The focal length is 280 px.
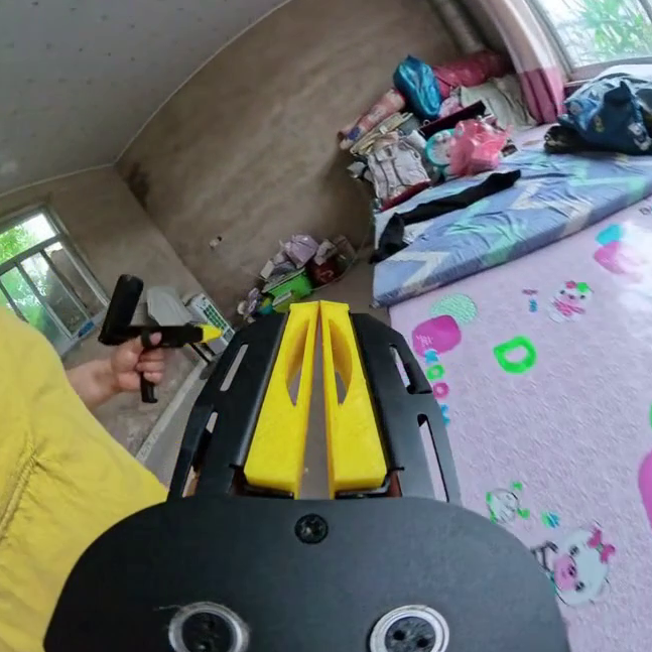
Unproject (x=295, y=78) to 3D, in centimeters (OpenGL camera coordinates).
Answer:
(-28.8, 266.8, -234.2)

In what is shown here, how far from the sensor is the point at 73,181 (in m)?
2.20

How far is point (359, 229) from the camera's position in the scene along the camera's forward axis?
124.79 inches

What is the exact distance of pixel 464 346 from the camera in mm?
656

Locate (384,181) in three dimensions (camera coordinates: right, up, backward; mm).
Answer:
(418, 994, -1802)

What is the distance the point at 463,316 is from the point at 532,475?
462 mm

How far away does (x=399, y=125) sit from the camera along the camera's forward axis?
7.053 feet

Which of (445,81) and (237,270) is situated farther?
(237,270)

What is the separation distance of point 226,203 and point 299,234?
99.6 centimetres

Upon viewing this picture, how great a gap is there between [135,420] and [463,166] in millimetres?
3356

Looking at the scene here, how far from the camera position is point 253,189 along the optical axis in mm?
3030

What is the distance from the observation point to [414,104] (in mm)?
2056

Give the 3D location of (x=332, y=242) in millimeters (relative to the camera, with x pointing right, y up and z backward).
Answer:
(75, 980, -3246)

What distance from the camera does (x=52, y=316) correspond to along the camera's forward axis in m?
1.86

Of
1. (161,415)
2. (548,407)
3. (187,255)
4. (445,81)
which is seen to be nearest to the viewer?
(548,407)

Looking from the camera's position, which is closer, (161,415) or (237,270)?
(161,415)

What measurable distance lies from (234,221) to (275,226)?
53.8 cm

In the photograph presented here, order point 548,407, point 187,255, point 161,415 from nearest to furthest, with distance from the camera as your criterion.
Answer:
point 548,407 < point 161,415 < point 187,255

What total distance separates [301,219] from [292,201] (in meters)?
0.24

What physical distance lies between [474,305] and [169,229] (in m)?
3.80

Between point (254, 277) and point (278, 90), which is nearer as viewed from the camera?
point (278, 90)

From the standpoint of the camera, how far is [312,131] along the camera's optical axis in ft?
8.71

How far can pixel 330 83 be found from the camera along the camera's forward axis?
2.36 m
